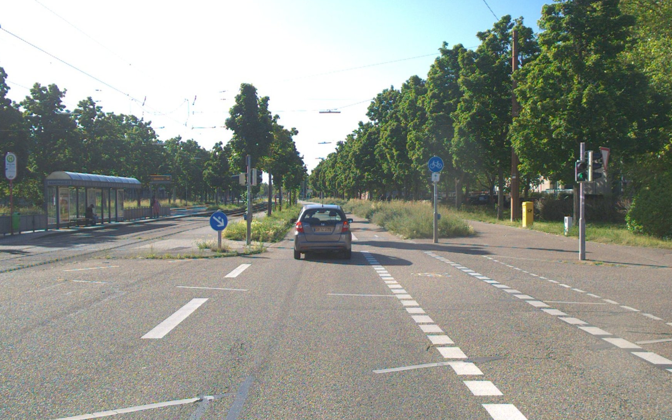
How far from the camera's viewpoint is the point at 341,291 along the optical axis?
11.2 m

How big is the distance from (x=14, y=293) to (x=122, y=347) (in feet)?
17.6

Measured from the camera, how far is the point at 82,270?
14703 mm

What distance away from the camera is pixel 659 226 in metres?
24.7

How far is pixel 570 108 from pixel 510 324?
19.3m

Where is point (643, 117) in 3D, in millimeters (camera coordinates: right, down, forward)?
(13263, -3794, 26384)

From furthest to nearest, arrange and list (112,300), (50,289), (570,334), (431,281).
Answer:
1. (431,281)
2. (50,289)
3. (112,300)
4. (570,334)

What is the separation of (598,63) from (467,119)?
43.3 feet

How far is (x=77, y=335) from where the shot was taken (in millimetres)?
7558

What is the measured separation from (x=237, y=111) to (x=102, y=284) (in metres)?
17.9

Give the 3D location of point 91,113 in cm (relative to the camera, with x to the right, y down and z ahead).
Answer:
(-2958, -1118, 7590)

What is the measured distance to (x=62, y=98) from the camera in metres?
65.3

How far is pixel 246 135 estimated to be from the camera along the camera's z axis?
28.7m

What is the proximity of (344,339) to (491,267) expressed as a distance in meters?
9.21

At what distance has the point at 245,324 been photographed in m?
8.23

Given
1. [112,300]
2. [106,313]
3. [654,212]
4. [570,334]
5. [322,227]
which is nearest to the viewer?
[570,334]

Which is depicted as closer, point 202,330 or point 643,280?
point 202,330

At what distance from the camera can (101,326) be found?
808cm

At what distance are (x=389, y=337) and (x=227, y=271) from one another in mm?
7726

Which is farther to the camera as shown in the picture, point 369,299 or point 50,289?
point 50,289

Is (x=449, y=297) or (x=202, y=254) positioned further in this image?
(x=202, y=254)

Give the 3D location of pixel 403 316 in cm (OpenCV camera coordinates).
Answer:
(95, 143, 872)

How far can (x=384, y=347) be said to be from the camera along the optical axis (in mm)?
6934
